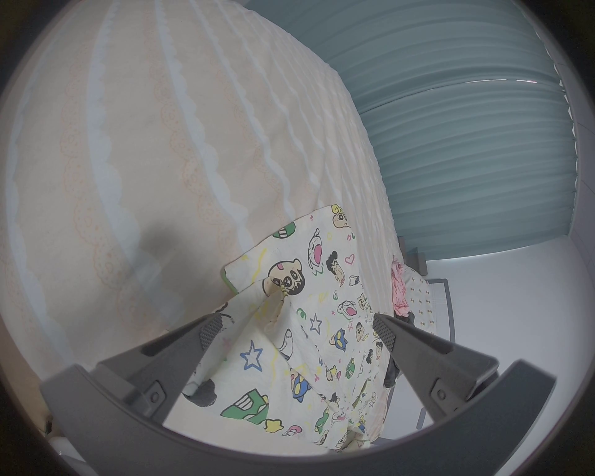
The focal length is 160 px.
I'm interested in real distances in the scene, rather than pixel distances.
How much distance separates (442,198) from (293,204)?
1.625m

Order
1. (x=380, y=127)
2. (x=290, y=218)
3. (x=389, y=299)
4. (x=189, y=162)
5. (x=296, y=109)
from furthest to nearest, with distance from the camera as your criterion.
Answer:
(x=380, y=127), (x=389, y=299), (x=296, y=109), (x=290, y=218), (x=189, y=162)

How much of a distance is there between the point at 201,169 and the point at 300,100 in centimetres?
27.9

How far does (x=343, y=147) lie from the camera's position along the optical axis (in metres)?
0.411

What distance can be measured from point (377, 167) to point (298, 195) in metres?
1.026

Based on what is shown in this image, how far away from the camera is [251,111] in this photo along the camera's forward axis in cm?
15.7

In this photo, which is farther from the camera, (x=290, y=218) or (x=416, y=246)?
(x=416, y=246)

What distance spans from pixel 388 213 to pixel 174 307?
3.639 ft

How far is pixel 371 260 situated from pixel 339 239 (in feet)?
0.844

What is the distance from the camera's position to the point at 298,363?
0.414 feet

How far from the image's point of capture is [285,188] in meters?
0.188

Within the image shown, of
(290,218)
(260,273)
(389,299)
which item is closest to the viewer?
(260,273)

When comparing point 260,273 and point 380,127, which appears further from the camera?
point 380,127

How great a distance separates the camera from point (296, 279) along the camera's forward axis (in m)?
0.171

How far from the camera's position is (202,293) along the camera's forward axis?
0.099 meters

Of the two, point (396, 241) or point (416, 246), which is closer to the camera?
point (396, 241)

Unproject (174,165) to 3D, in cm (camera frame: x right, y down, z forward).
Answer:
(-8.8, -5.2, 9.3)

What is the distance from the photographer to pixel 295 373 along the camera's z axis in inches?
5.37

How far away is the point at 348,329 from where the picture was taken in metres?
0.263

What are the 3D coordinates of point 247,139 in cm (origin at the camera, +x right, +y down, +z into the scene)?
(-5.2, -10.3, 14.9)

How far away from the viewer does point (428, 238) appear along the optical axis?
142.6 cm

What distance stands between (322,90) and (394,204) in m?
1.313

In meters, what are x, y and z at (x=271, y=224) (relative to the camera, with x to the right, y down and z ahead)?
(-0.026, -0.014, 0.162)
